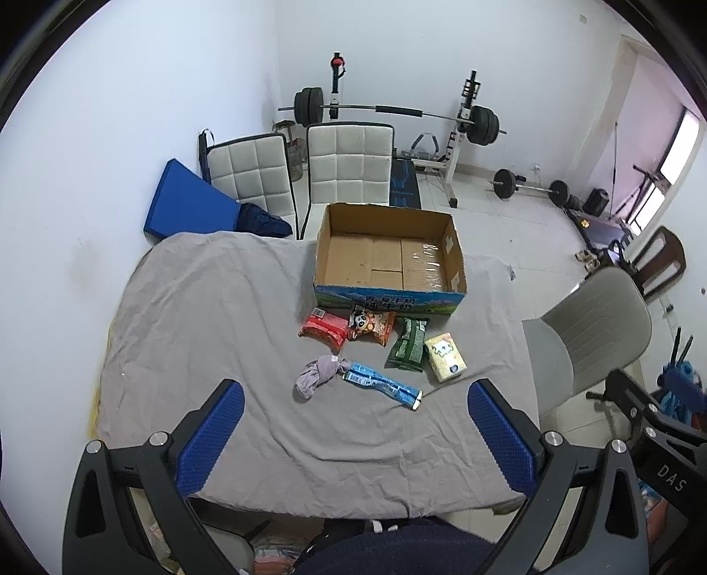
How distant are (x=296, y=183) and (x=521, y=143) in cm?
208.6

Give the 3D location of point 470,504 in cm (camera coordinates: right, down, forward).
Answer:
(23.7, 41.6, 40.0)

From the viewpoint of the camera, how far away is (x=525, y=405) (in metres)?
0.51

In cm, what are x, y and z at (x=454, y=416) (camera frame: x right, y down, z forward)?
(20.8, 24.4, 50.5)

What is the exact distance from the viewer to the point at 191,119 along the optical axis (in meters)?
0.77

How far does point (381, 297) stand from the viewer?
57.1cm

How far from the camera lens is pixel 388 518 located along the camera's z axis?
395 millimetres

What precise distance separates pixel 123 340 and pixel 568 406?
2026 millimetres

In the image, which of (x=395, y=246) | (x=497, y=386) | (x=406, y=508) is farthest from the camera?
(x=395, y=246)

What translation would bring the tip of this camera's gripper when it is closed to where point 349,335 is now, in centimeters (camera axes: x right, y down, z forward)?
(-1.2, 4.4, 46.3)

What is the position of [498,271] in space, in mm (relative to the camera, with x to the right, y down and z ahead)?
(418, -83, 712)

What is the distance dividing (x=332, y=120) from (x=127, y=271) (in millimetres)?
1742

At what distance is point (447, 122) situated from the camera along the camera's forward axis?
1787 mm

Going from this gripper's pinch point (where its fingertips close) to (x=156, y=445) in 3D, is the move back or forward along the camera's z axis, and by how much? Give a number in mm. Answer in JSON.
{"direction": "back", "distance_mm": 68}

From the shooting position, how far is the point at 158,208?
0.69 m

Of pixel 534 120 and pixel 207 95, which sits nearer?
pixel 207 95

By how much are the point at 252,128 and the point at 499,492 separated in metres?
2.02

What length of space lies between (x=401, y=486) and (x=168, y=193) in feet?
3.51

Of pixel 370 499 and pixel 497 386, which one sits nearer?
pixel 370 499

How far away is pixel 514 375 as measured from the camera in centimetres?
55.3

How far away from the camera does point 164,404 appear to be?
0.47 m

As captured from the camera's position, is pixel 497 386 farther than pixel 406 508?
Yes

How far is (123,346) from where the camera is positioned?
20.39 inches

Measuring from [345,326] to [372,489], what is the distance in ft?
1.15

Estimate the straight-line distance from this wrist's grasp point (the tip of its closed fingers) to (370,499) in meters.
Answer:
0.45

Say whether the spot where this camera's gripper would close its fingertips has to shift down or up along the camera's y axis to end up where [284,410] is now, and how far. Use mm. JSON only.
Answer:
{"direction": "down", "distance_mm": 187}

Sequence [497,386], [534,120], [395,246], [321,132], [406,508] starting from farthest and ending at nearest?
[534,120], [321,132], [395,246], [497,386], [406,508]
